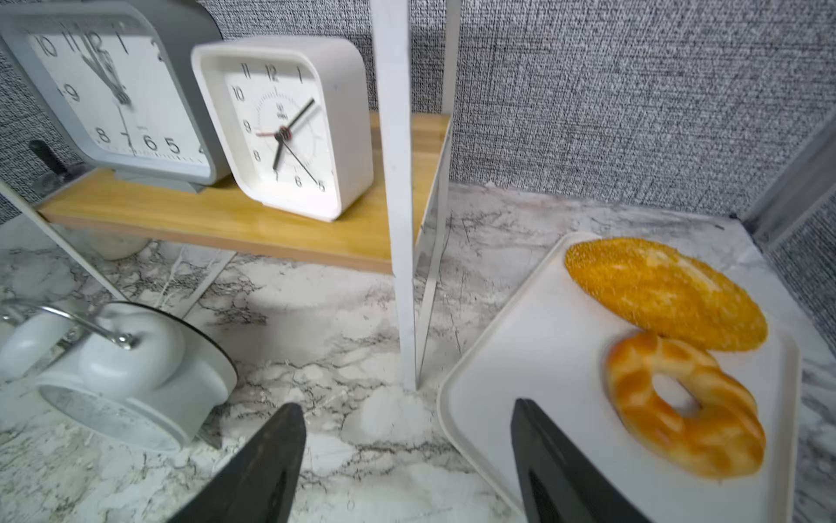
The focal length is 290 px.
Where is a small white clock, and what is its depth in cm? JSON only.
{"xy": [283, 88], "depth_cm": 14.8}
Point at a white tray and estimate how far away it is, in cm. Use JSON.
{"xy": [535, 354], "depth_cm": 29.0}
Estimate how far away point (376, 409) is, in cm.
26.6
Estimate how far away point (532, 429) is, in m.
0.083
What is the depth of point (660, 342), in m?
0.261
